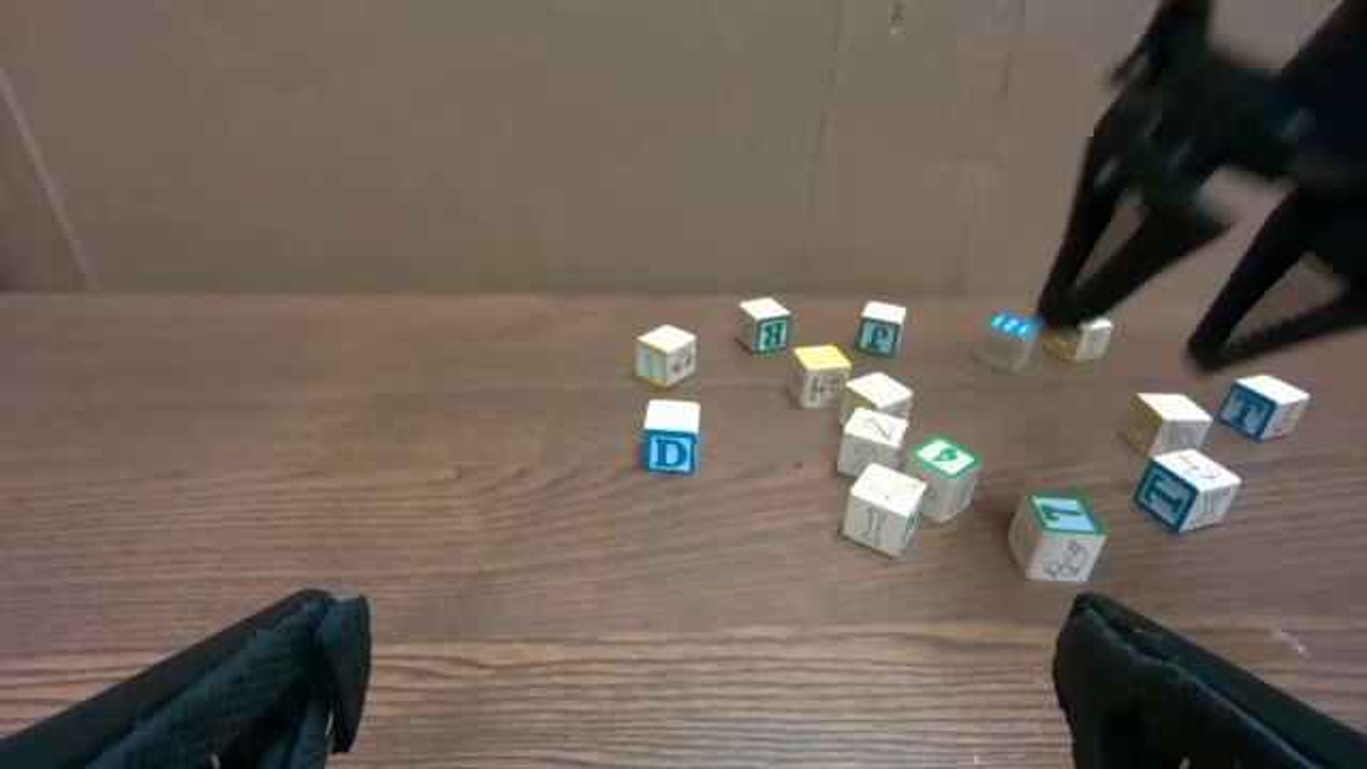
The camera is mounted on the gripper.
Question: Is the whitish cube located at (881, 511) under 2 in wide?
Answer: Yes.

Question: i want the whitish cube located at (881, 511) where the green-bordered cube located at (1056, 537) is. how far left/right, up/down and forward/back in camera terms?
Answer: 3.1 in to the right, 0.4 in down and 0.6 in back.

